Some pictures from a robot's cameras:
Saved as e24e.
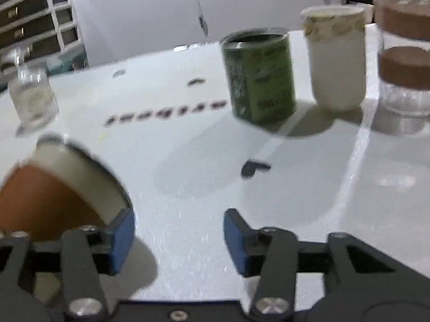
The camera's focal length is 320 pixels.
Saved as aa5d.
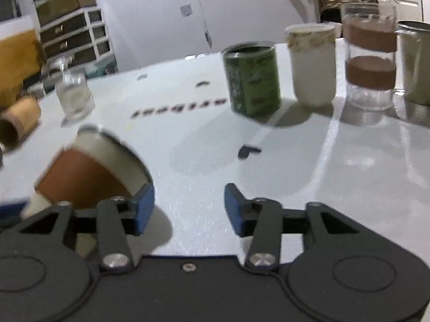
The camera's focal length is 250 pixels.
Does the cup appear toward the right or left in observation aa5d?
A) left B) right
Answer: B
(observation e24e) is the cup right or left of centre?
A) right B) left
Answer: A
